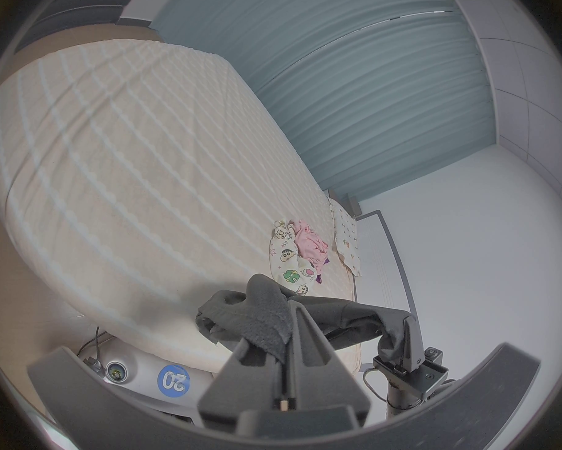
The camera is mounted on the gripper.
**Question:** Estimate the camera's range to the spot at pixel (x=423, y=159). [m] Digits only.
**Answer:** 1.368

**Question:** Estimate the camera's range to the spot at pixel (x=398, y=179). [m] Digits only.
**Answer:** 1.609

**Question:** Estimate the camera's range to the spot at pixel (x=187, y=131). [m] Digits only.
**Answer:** 0.388

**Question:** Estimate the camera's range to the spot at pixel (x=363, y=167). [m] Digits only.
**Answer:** 1.615

